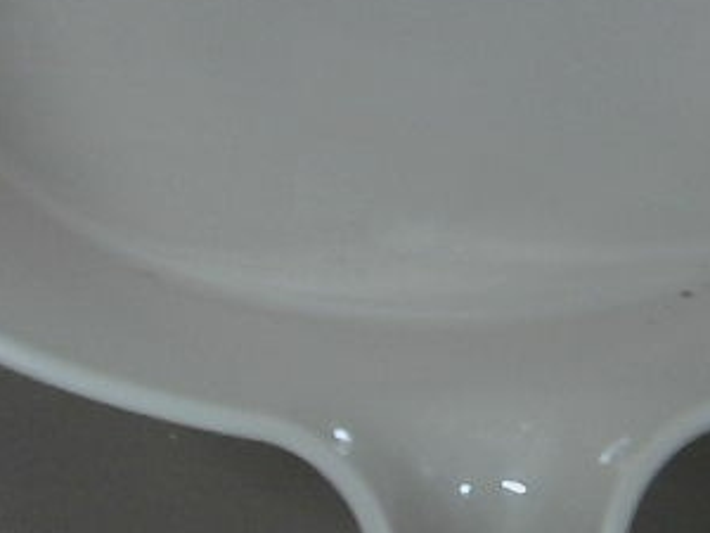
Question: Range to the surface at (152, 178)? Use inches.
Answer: ~7.5 in

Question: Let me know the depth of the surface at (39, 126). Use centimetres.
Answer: ~19.1 cm

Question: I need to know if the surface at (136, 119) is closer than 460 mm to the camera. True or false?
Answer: True

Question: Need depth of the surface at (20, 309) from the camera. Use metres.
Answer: ~0.159 m

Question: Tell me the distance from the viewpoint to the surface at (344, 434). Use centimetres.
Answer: ~15.5 cm

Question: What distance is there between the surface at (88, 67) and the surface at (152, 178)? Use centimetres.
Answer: ~2.2 cm

